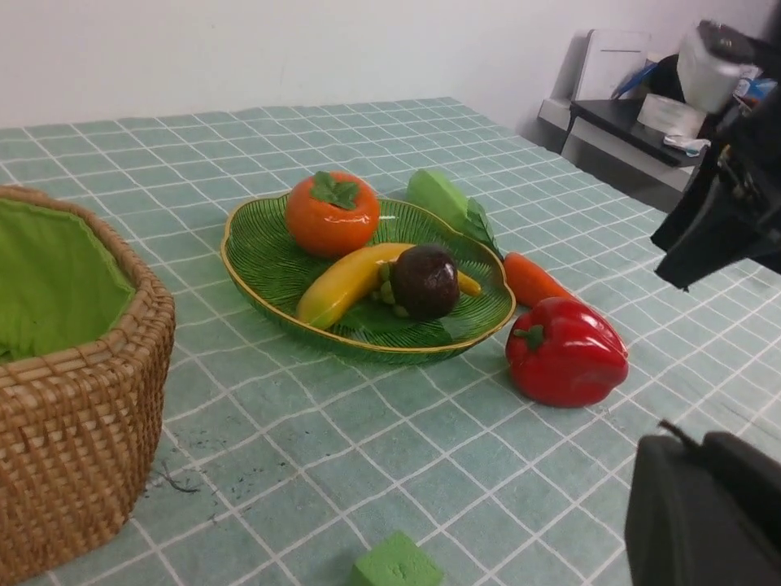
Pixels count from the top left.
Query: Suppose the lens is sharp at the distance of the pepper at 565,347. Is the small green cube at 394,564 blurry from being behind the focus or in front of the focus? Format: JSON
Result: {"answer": "in front of the focus"}
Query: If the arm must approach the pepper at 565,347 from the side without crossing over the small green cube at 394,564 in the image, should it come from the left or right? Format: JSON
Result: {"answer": "right"}
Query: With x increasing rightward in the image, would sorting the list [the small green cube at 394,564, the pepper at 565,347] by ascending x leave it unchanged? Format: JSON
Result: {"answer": "yes"}
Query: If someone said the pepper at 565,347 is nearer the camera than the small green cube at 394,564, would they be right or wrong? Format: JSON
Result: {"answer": "wrong"}
